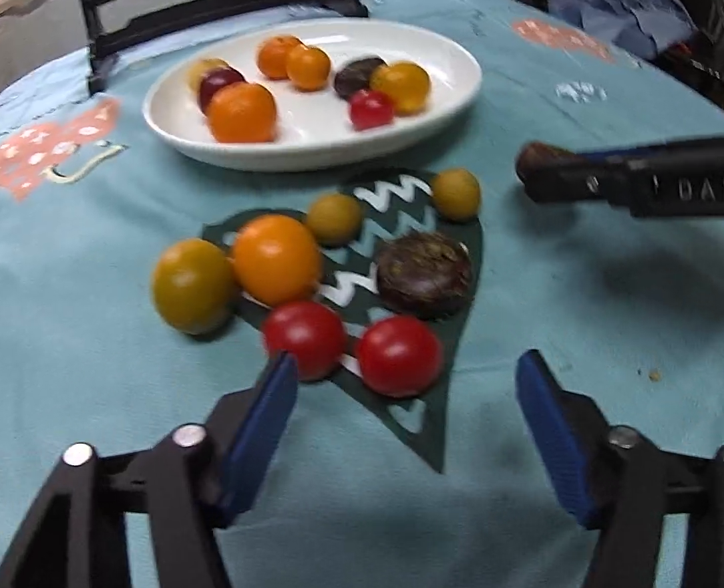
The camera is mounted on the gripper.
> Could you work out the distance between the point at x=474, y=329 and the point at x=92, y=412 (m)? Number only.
0.171
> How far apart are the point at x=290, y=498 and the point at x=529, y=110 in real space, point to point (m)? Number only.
0.304
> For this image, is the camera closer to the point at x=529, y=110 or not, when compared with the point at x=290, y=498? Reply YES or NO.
NO.
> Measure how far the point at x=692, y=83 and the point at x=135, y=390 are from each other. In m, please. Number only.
1.223
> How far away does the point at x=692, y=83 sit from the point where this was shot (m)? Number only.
0.691
